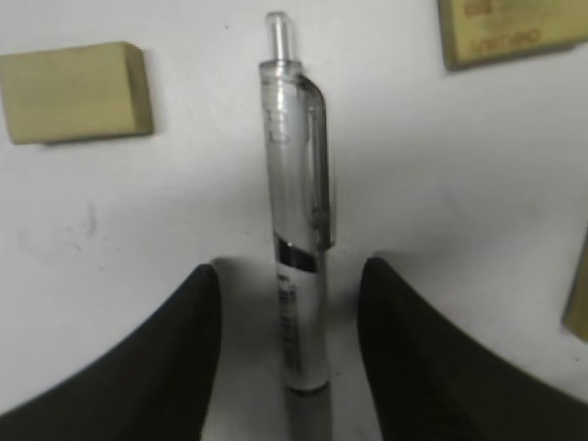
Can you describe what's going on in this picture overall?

A grey pen with a clip lies on a pale, whitish surface, with the two dark fingers of a gripper on either side of its lower part. A few tan or yellowish blocks sit around it, some of them cut off by the edges of the photo. The picture is rather blurry.

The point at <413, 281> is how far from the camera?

About 12 cm.

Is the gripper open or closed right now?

It's open.

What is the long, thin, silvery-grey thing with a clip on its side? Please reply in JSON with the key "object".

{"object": "pen"}

